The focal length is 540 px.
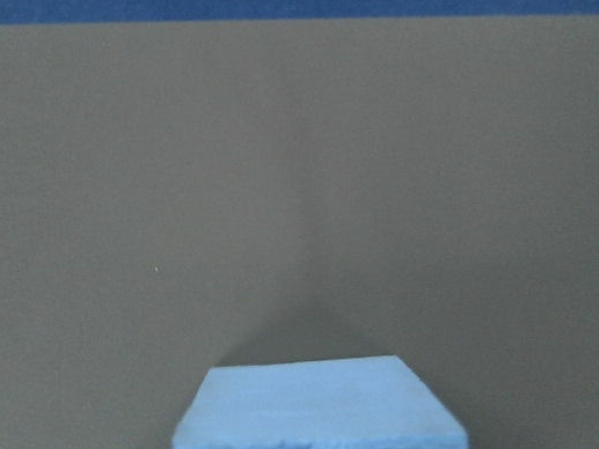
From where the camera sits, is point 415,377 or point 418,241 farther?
point 418,241

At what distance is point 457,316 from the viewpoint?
17.6cm

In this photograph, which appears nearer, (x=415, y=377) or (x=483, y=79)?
(x=415, y=377)

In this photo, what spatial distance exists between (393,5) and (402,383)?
0.388 feet

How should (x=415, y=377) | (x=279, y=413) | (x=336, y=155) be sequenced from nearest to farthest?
(x=279, y=413) < (x=415, y=377) < (x=336, y=155)

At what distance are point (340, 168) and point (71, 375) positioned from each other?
4.33 inches

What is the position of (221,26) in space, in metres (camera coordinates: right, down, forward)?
(-0.025, -0.064, 0.174)

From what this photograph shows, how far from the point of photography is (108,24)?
0.565 feet

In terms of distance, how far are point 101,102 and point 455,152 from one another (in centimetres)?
11.6

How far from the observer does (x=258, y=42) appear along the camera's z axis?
0.174 metres

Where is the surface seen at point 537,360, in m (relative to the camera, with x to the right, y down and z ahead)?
(0.077, 0.044, 0.177)

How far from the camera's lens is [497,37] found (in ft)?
0.584

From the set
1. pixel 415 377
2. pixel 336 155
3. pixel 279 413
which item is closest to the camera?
pixel 279 413

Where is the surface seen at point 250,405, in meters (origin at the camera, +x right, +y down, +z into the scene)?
(-0.012, 0.046, 0.136)

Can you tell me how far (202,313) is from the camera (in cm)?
17.3

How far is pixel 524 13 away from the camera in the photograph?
179 millimetres

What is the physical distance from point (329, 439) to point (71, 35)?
0.478ft

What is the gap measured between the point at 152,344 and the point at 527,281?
12.3 centimetres

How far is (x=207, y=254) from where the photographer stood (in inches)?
6.80

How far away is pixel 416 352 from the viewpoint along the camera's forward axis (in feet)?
0.577

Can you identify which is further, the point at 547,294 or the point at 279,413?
the point at 547,294

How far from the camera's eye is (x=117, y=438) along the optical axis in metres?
0.172

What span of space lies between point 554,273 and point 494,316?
2.4cm
